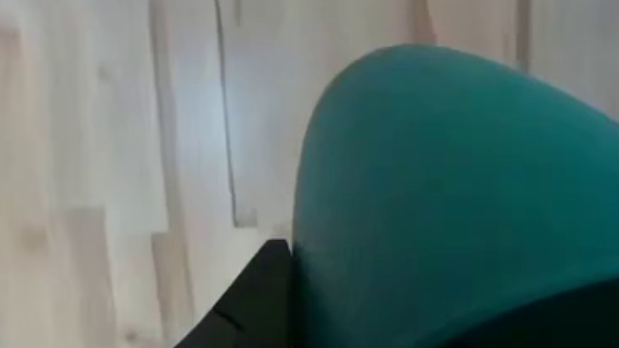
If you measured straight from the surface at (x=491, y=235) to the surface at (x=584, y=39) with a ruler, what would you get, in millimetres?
324 millimetres
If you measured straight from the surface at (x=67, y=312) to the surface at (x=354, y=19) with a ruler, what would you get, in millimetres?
277 millimetres
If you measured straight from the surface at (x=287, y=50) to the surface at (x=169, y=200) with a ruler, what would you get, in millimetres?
125 millimetres
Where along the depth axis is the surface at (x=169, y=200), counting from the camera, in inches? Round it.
14 inches
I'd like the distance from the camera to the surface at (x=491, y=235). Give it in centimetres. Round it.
7 centimetres
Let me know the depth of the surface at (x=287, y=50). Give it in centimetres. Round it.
34 centimetres
